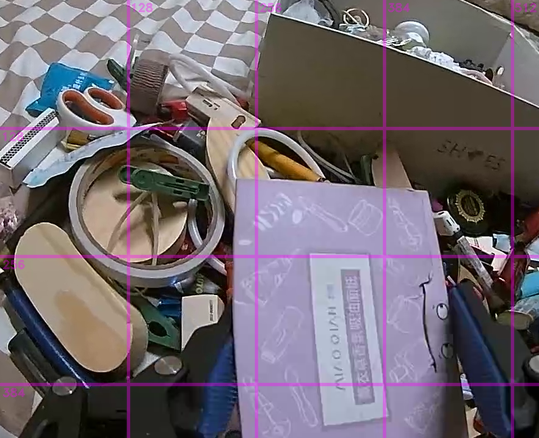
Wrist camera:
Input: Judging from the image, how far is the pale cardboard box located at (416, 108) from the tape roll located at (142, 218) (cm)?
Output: 19.6 centimeters.
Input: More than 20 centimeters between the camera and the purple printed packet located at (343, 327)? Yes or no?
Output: No.
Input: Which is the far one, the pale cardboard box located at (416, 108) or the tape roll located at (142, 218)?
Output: The pale cardboard box.
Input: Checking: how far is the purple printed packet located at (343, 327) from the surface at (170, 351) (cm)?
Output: 11.9 centimeters.
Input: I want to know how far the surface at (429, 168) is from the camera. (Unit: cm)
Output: 28.5 centimeters.
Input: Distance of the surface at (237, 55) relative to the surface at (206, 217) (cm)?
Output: 23.5 centimeters.
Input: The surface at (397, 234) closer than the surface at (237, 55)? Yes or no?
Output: Yes.
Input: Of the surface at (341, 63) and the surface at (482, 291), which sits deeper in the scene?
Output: The surface at (341, 63).
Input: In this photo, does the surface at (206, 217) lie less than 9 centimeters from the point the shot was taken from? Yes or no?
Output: No.
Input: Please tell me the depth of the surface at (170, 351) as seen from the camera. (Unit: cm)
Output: 18.3 centimeters.
